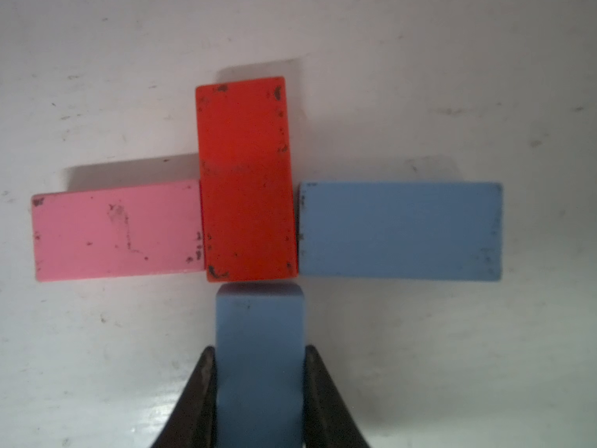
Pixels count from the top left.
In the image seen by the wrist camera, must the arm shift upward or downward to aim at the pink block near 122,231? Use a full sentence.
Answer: In the camera picture, the vertical way to aim at the pink block near 122,231 is up.
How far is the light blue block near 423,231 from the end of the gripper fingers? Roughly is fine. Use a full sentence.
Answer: The Euclidean distance from the gripper fingertips to the light blue block near 423,231 is 68 millimetres.
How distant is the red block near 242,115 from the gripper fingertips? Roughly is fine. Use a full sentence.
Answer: The red block near 242,115 is located 80 millimetres from the end effector's fingertips.
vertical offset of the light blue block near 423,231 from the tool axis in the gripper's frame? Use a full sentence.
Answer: For the arm to point straight at the light blue block near 423,231, its up/down shift in gripper coordinates is 47 millimetres up.
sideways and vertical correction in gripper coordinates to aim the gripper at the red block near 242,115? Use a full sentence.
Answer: To center the red block near 242,115 on the tool axis, the gripper moves 6 millimetres left and 75 millimetres up.
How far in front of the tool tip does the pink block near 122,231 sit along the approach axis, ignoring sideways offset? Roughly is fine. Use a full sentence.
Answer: The forward offset of the pink block near 122,231 from the gripper's fingertips along the approach axis is 13 millimetres.
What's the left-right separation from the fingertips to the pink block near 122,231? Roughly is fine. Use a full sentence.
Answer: Relative to the jaws, the side-to-side position of the pink block near 122,231 is 47 millimetres left.
